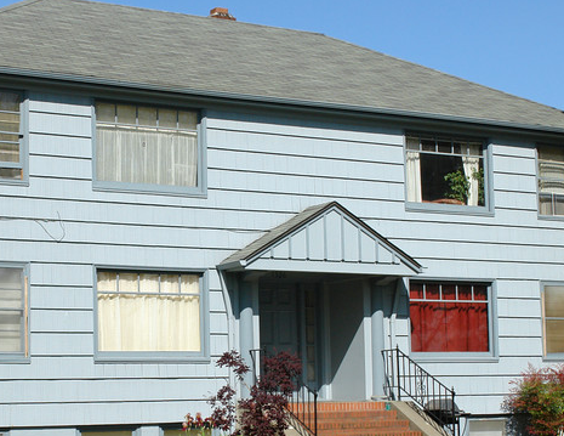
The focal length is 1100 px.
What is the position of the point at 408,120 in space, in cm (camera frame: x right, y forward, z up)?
(245, 2181, 189)

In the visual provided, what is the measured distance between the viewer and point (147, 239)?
18730 mm

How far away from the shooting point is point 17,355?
17.2m

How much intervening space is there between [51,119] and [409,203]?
7378 millimetres

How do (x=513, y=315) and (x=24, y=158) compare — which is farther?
(x=513, y=315)

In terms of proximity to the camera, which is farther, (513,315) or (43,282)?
(513,315)

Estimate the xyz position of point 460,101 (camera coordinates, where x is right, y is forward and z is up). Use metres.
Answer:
(3.71, 23.50, 2.43)

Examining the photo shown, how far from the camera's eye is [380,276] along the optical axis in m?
20.3

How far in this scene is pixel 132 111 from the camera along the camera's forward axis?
19.0 m

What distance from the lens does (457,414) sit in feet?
66.8

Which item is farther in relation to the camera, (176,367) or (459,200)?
(459,200)

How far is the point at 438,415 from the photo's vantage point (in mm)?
20826

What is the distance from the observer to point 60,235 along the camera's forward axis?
1793 centimetres

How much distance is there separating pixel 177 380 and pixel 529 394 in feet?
24.2

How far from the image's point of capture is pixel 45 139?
18047 millimetres

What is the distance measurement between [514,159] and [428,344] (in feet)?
14.5

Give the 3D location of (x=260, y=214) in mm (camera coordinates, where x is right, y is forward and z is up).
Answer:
(-402, 20030, 65)

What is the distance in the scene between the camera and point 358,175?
2126cm

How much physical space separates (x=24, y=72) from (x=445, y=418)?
32.9 feet

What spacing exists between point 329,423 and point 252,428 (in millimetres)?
3883

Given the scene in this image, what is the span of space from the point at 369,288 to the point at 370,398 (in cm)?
204
